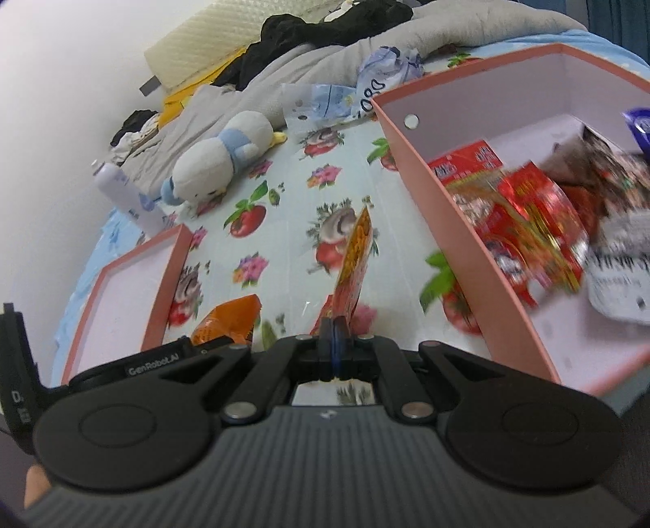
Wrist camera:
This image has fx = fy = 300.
| viewer distance to the spot at pixel (x=115, y=130) | 163.6 cm |
| depth of the spot at pixel (x=135, y=63) | 147.4 cm |
| the spot at pixel (x=233, y=124) vs the spot at pixel (x=507, y=284) nearer camera | the spot at pixel (x=507, y=284) |
| Distance (the spot at pixel (x=135, y=63), the spot at pixel (x=557, y=232)) | 239.6 cm |
| the spot at pixel (x=557, y=232) depth from viewpoint | 20.1 cm |
| the spot at pixel (x=222, y=64) depth | 150.9 cm |
| the spot at pixel (x=115, y=130) → the spot at pixel (x=507, y=284) length | 239.4 cm |
| measured distance the spot at pixel (x=211, y=167) to the spot at pixel (x=233, y=124) | 10.4 cm |
